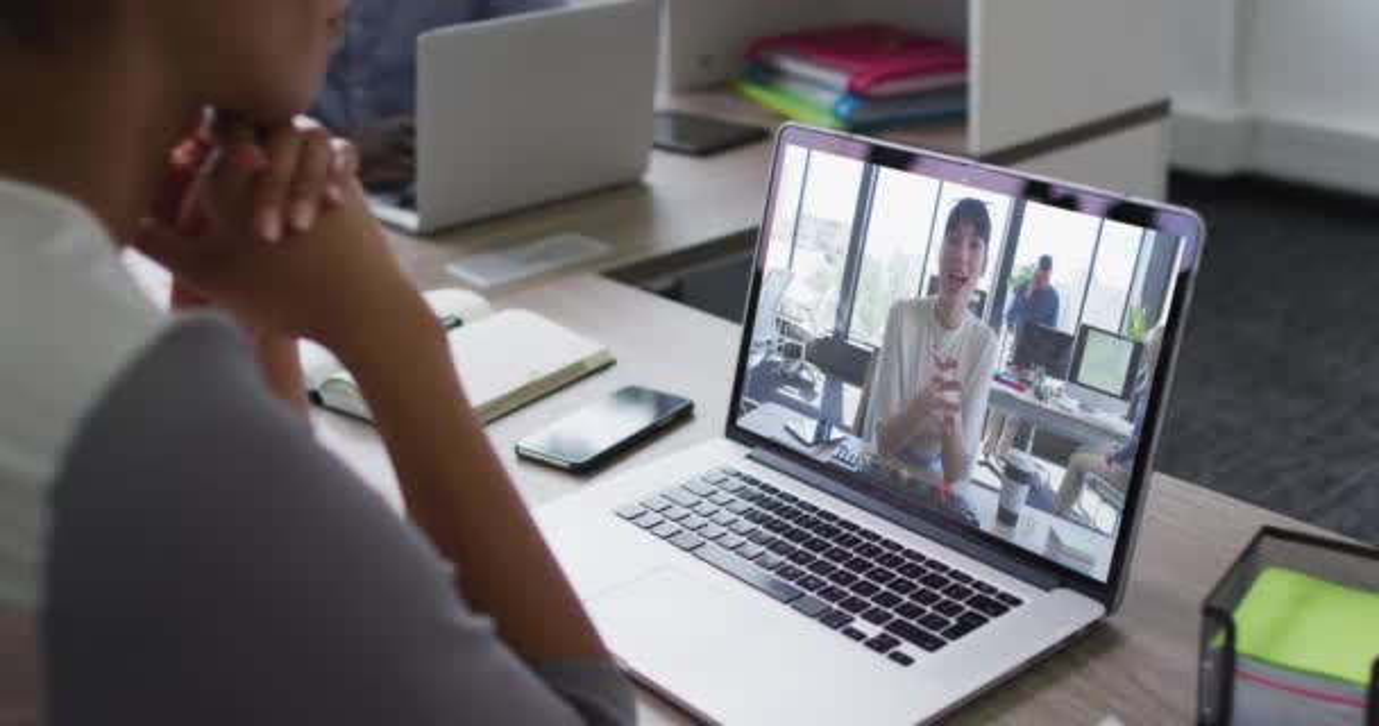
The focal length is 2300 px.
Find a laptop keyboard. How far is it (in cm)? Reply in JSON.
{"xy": [822, 566], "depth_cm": 145.2}
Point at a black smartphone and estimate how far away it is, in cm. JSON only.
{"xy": [604, 429], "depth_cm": 166.5}
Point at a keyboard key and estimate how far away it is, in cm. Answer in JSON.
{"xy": [749, 572], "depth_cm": 145.1}
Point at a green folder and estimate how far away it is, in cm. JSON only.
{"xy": [790, 105], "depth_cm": 258.4}
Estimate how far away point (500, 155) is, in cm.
214.0
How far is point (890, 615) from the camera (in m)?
1.400
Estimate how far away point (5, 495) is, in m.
0.999
